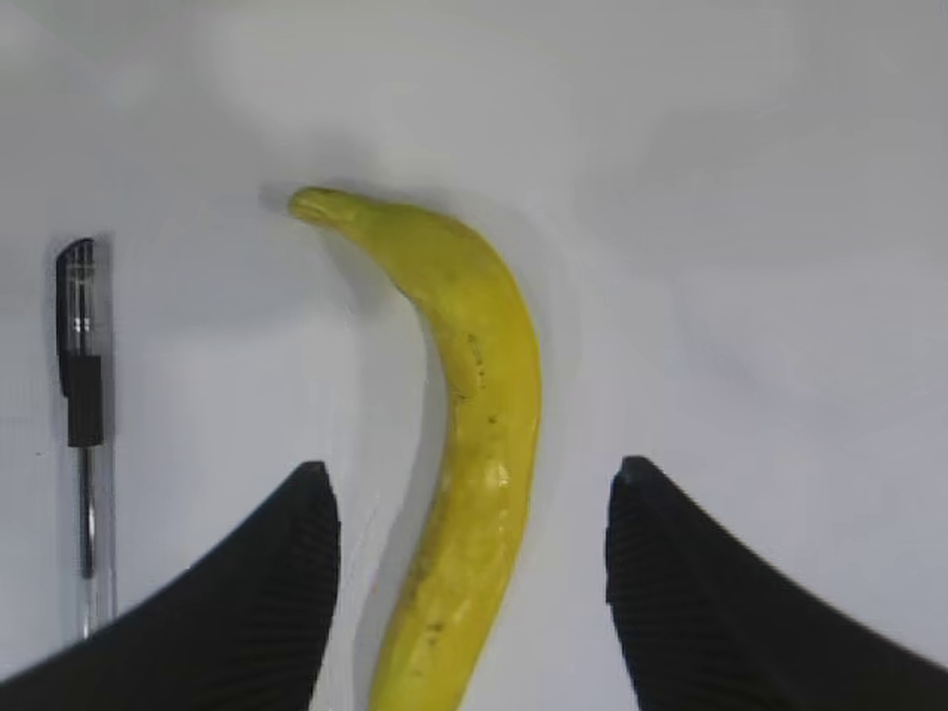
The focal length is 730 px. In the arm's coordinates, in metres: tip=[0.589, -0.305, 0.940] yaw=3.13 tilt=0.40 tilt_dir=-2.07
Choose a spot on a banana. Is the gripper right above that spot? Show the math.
Banana: at (474, 341)
Going straight down, the gripper lands at: (381, 367)
Error right in the image ≈ 0.027 m
Error up in the image ≈ 0.012 m
Image right, in the arm's axes = (cos(yaw), sin(yaw)) = (cos(3.13), sin(3.13)) = (-1.000, 0.012)
Image up, in the arm's axes = (-sin(yaw), cos(yaw)) = (-0.012, -1.000)
Move = error right × image right + error up × image up = 0.027 × (-1.000, 0.012) + 0.012 × (-0.012, -1.000) = (-0.027, -0.012) m
Goal = tip + move = (0.589, -0.305) + (-0.027, -0.012) = (0.562, -0.317) m
Length of the move = √((-0.027)² + (-0.012)²) = 0.030 m
Lined up (within 0.02 m)? 0.030 ≥ 0.02, so no
